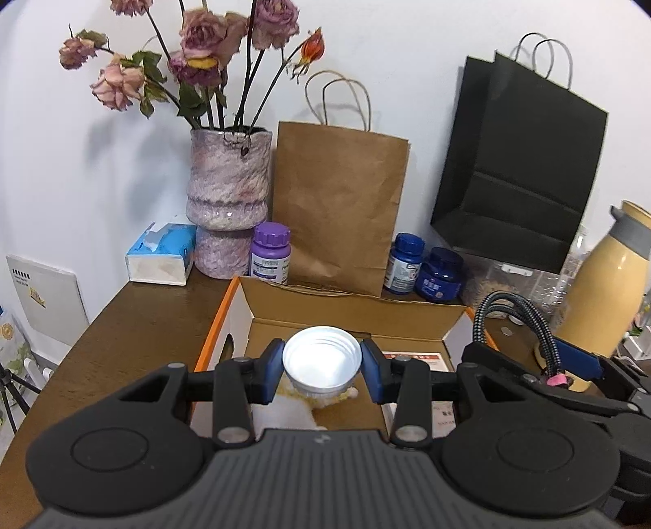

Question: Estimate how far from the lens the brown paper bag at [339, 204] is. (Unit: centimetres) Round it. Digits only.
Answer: 45

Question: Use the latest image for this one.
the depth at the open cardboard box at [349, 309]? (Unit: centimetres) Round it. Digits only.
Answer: 40

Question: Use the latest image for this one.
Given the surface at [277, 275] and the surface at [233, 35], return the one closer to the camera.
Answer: surface at [233, 35]

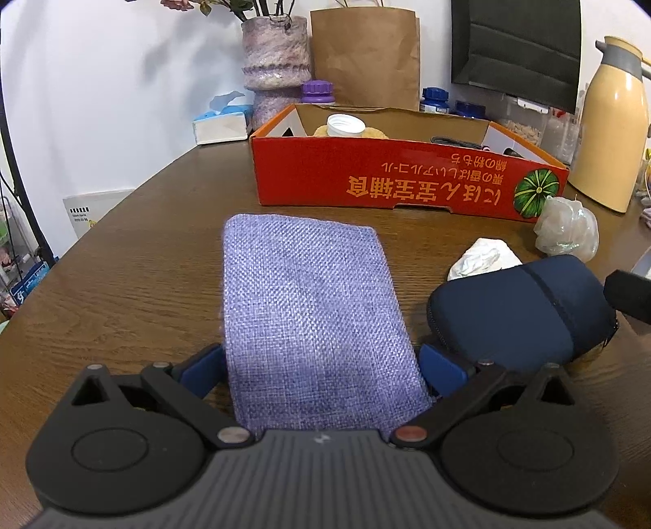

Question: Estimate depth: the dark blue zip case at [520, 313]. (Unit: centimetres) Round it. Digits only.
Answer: 13

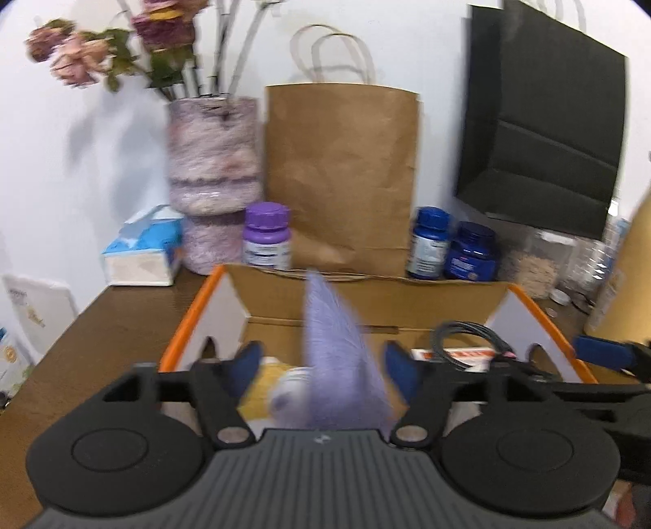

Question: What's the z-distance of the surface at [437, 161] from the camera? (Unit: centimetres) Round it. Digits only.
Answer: 42

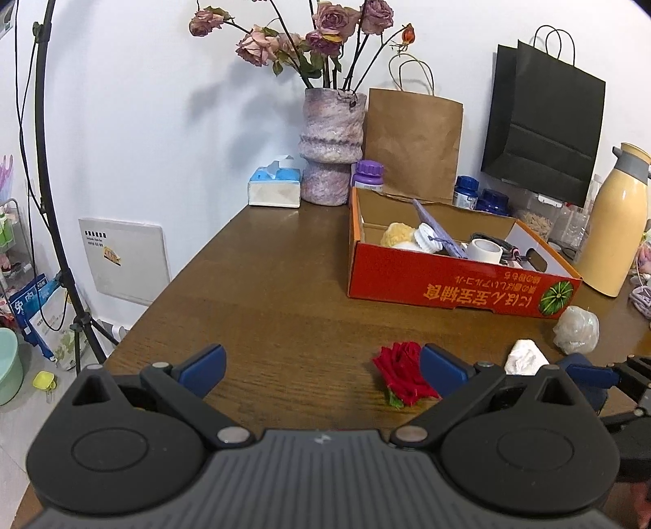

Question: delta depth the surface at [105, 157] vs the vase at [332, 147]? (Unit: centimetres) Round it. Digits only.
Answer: 18

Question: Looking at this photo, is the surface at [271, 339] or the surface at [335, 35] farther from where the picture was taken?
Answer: surface at [335, 35]

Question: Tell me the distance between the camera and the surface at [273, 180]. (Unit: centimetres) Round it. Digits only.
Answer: 55

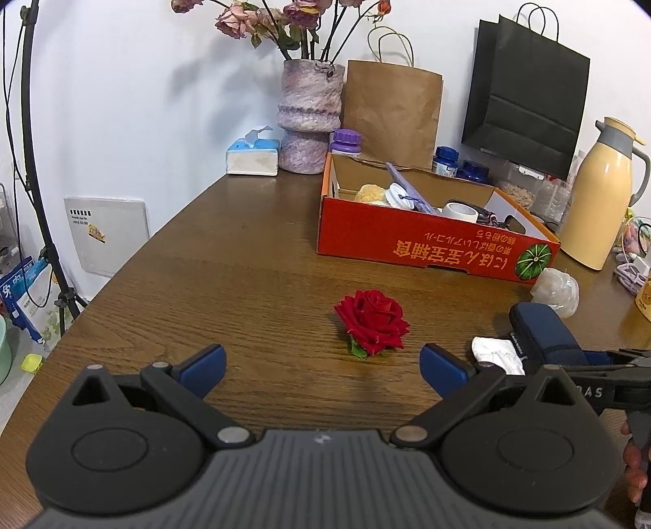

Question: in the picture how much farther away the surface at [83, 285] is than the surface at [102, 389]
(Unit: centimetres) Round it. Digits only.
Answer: 95

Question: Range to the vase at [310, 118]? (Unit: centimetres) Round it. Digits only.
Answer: 53

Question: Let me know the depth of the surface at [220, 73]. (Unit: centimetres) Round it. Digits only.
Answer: 59

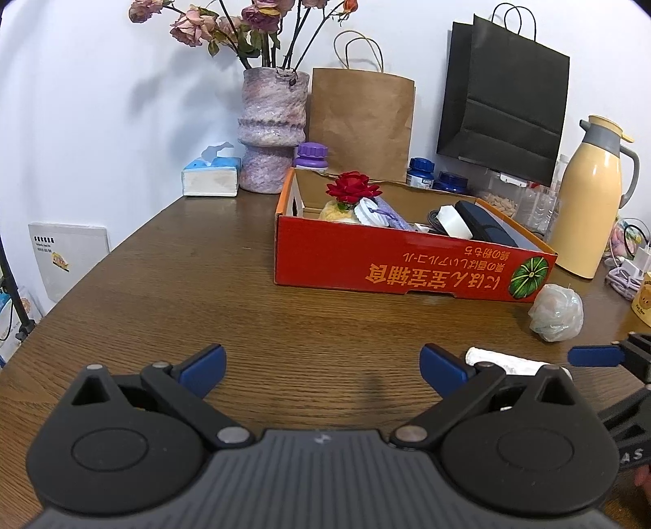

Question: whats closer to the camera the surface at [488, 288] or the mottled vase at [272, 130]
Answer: surface at [488, 288]

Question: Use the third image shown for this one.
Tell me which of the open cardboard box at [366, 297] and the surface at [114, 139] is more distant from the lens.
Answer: surface at [114, 139]

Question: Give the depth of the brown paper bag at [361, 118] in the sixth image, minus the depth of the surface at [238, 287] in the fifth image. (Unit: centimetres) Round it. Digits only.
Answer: 24

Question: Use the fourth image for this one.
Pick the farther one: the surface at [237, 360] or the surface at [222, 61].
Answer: surface at [222, 61]

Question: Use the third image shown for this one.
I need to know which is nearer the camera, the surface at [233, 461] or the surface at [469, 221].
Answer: surface at [233, 461]

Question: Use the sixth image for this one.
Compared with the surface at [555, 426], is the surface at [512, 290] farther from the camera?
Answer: Yes

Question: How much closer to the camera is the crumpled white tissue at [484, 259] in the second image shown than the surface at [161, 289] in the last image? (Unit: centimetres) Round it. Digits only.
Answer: 6

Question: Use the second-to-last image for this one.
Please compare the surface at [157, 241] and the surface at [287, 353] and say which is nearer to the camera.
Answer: surface at [287, 353]

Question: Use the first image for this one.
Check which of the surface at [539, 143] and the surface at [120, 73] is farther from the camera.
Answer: surface at [539, 143]

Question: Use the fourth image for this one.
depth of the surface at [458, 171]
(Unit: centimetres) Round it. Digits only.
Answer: 64

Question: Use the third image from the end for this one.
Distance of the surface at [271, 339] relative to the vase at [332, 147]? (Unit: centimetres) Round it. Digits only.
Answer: 40

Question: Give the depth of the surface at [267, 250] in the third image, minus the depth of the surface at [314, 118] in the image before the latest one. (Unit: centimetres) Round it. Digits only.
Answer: -16

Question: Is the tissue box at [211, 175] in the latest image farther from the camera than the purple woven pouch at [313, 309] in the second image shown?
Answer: Yes

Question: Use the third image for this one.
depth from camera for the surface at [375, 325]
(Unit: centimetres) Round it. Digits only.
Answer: 33

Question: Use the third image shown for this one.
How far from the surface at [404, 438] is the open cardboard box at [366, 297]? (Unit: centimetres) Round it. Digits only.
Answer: 25

